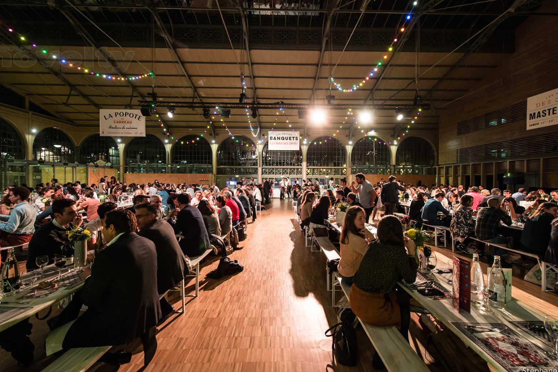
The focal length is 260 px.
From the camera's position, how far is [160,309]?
2.20 m

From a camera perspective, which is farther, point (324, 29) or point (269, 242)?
point (324, 29)

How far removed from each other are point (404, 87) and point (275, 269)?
1239 cm

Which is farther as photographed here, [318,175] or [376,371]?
[318,175]

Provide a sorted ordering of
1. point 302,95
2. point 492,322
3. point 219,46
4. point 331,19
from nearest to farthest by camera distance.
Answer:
point 492,322 < point 331,19 < point 219,46 < point 302,95

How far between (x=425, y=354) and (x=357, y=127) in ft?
57.3

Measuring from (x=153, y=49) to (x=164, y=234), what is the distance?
1047 centimetres

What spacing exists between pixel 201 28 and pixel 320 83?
579cm

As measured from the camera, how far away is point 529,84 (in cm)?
975

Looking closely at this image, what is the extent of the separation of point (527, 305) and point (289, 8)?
31.6 ft

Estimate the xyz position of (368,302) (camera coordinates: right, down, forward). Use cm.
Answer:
(68, 88, 201)

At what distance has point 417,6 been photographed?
8.65 m

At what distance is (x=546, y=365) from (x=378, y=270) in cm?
96

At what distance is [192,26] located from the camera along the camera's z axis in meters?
10.3

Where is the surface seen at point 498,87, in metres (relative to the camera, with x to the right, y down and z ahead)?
(9.58, -4.29, 11.31)

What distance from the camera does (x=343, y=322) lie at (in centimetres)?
230

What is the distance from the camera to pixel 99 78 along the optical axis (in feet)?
42.1

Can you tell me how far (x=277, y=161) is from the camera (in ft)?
64.5

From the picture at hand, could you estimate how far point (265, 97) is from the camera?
14.3 meters

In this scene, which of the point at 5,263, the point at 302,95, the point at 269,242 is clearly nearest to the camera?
the point at 5,263

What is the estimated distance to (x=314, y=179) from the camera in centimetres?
1953

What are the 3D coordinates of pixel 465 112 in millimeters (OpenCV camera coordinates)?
(9702, -3817, 13530)

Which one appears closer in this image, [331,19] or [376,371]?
[376,371]
